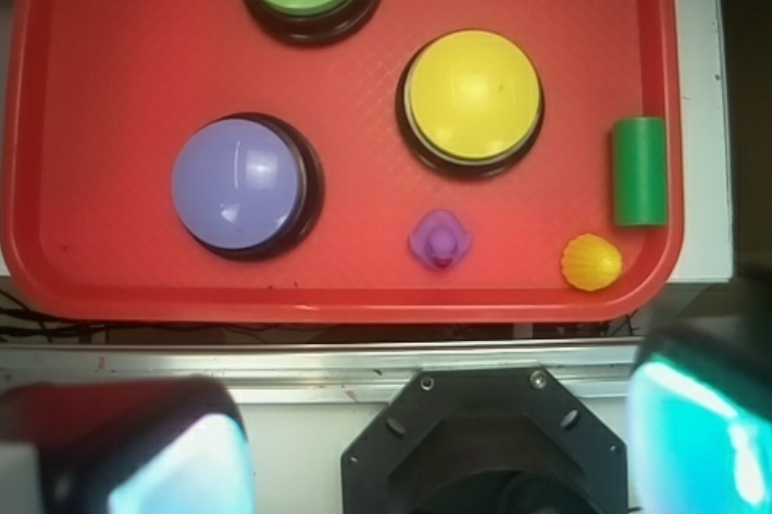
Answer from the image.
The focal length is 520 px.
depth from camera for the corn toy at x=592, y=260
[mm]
Roughly 297 mm from the viewpoint.
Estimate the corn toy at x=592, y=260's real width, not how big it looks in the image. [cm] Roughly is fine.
Around 4 cm, I'd say.
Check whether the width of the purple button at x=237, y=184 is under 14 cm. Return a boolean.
True
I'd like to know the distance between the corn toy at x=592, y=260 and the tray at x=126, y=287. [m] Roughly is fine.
Straight line: 0.28 m.
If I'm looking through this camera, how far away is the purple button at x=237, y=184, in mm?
Close to 273 mm.
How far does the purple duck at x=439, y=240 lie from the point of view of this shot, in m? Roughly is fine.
About 0.29 m from the camera.
